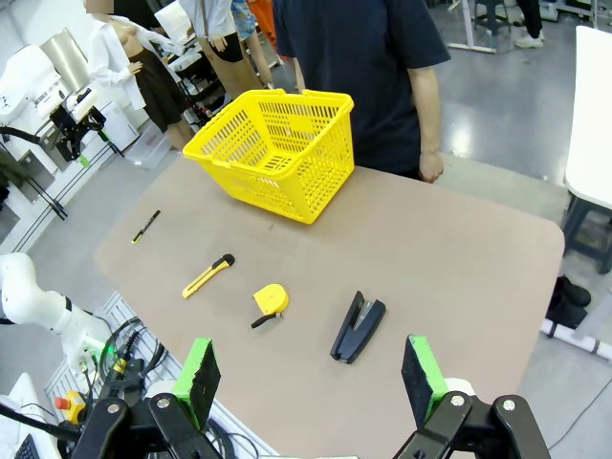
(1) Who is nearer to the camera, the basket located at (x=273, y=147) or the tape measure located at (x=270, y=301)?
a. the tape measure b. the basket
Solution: a
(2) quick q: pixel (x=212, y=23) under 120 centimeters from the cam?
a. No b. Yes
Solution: a
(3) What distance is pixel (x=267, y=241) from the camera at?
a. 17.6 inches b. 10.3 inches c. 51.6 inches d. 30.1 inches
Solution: d
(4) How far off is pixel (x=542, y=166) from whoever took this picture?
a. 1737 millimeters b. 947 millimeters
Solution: a
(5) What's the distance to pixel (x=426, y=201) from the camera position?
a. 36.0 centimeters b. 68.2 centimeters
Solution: b
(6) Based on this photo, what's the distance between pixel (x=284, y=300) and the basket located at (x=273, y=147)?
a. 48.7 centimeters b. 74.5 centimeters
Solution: a
